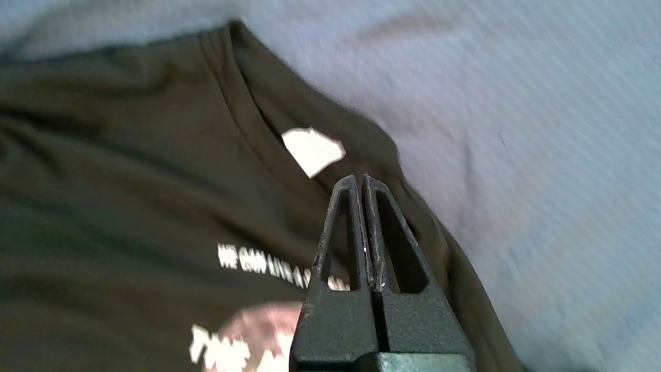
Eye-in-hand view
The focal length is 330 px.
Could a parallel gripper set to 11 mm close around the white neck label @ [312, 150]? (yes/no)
No.
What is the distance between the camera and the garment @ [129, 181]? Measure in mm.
Approximately 195 mm.
